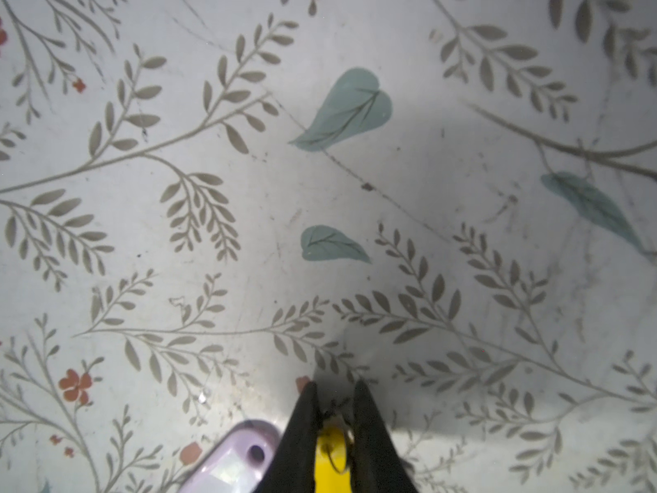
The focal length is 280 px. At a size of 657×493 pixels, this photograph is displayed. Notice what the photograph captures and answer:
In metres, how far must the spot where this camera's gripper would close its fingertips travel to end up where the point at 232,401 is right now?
0.038

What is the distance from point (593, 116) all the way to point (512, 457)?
0.349ft

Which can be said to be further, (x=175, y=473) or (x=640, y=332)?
(x=175, y=473)

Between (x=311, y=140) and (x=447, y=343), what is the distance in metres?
0.077

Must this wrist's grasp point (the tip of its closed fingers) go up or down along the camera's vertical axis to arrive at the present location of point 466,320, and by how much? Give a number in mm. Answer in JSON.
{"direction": "up", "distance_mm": 27}

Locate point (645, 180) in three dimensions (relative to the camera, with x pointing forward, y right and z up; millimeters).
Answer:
(80, 96, 19)

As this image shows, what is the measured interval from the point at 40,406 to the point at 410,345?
138 millimetres

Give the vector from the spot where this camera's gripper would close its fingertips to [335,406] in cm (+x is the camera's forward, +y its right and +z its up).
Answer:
(0.2, -0.1, -0.3)

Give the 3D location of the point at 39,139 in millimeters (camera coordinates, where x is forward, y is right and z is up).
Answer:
(95, -96, 33)

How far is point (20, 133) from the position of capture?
0.095 metres

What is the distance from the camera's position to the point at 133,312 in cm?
10.0

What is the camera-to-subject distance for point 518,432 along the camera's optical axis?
9.4 cm

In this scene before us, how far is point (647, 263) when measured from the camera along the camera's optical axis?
83 millimetres

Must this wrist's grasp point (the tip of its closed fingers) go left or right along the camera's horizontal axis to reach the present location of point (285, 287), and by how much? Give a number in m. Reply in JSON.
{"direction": "left", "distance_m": 0.018}

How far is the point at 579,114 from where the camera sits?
0.260 feet

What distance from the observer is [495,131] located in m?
0.082

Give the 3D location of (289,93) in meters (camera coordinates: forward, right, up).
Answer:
(0.086, -0.012, 0.044)

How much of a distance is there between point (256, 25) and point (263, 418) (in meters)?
0.121

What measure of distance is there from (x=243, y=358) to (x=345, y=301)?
0.041 m

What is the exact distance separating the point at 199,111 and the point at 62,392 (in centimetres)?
10.9

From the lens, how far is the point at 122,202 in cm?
9.5

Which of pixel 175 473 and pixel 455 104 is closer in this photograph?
pixel 455 104

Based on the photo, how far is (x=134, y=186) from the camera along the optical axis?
0.094m

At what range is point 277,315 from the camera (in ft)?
0.313
